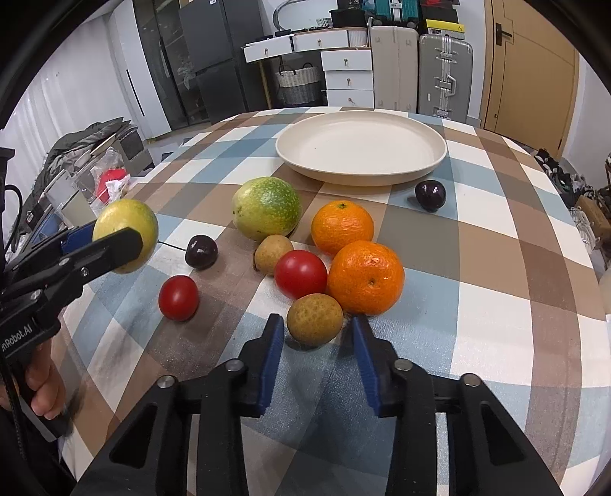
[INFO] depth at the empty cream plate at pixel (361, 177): 18.2cm
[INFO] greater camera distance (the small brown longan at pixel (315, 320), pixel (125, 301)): pixel (125, 301)
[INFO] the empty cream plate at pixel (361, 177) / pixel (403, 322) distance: 12.0cm
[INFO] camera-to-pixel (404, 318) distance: 12.8cm
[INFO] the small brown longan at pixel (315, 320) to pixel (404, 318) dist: 5.6cm
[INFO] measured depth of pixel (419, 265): 14.9cm
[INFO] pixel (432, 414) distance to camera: 5.1cm
